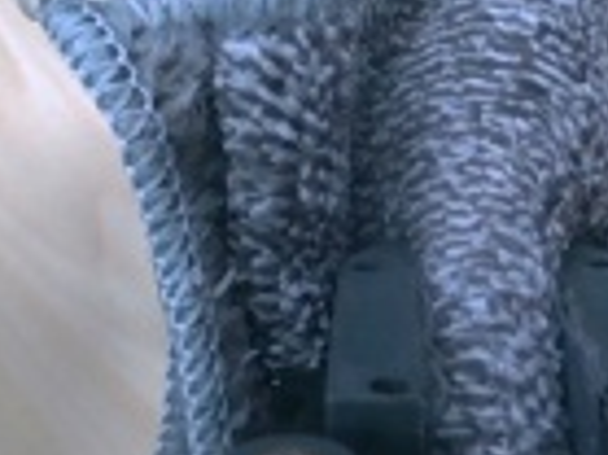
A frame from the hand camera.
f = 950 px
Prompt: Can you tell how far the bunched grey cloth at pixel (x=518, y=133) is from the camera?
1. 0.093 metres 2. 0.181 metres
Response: 1

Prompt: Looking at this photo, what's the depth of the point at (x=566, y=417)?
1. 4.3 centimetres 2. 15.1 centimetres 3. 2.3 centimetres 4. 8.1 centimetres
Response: 4

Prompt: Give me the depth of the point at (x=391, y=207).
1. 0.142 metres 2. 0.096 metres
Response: 2

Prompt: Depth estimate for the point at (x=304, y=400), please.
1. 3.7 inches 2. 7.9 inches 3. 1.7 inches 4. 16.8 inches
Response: 1

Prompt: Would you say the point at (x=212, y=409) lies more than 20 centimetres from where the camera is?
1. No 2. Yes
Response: 1

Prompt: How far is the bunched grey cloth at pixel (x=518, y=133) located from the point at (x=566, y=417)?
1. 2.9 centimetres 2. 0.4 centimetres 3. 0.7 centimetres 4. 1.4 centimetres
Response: 1

